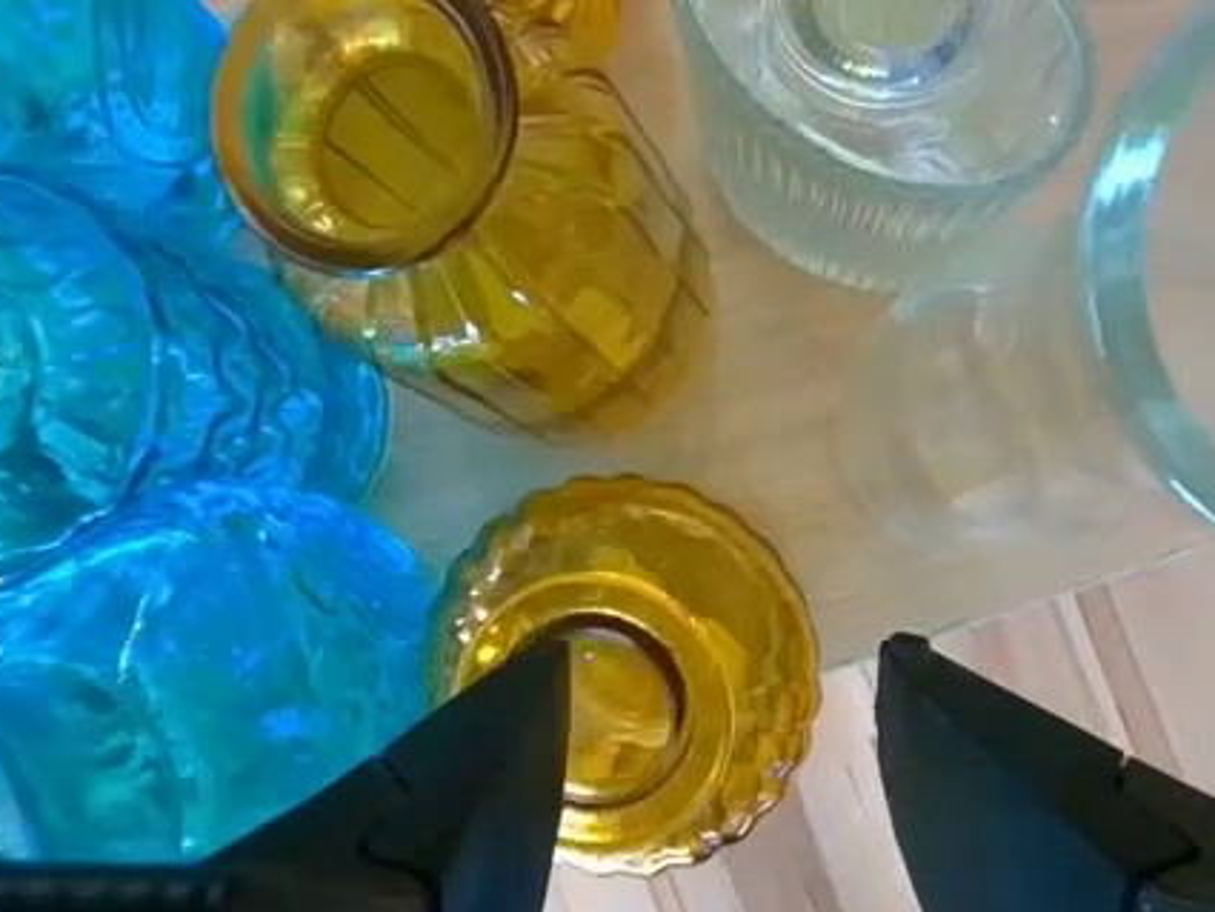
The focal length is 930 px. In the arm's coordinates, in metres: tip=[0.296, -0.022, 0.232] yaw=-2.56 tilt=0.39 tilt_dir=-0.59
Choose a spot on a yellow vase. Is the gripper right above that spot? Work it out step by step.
Yellow vase: pixel (621, 567)
Spot straight below the gripper: (741, 669)
Gap right in the image ≈ -0.016 m
Gap up in the image ≈ 0.013 m
Image right, in the arm's axes = (cos(yaw), sin(yaw)) = (cos(-2.56), sin(-2.56)) = (-0.836, -0.549)
Image up, in the arm's axes = (-sin(yaw), cos(yaw)) = (0.549, -0.836)
Move = gap right × image right + gap up × image up = -0.016 × (-0.836, -0.549) + 0.013 × (0.549, -0.836) = (0.021, -0.002) m
New position = tip + move = (0.296, -0.022) + (0.021, -0.002) = (0.317, -0.024) m
Distance to move = √(0.021² + (-0.002)²) = 0.021 m
Lined up (within 0.02 m)? 0.021 ≥ 0.02, so no
